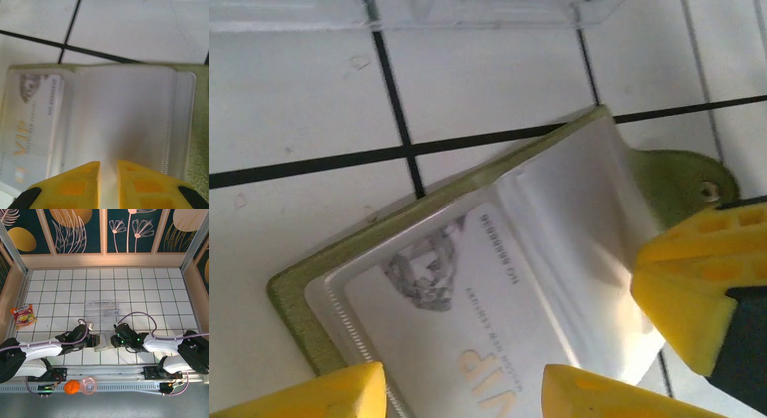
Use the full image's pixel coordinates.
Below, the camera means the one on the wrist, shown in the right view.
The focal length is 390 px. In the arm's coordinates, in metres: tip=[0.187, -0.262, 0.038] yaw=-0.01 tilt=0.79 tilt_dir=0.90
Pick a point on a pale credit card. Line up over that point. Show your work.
Pale credit card: at (459, 337)
Going straight down, the gripper lands at: (419, 366)
Offset right in the picture ≈ 0.013 m
Offset up in the picture ≈ 0.007 m
Picture right, in the arm's axes = (cos(yaw), sin(yaw)) = (cos(-0.01), sin(-0.01)) = (1.000, -0.010)
Picture up, in the arm's axes = (-sin(yaw), cos(yaw)) = (0.010, 1.000)
Move = offset right · picture right + offset up · picture up = 0.013 · (1.000, -0.010) + 0.007 · (0.010, 1.000) = (0.013, 0.007) m
Goal = tip + move = (0.187, -0.262) + (0.013, 0.007) = (0.200, -0.255) m
Distance to move = √(0.013² + 0.007²) = 0.015 m
Lined up before the move (within 0.02 m)? 0.015 < 0.02, so yes
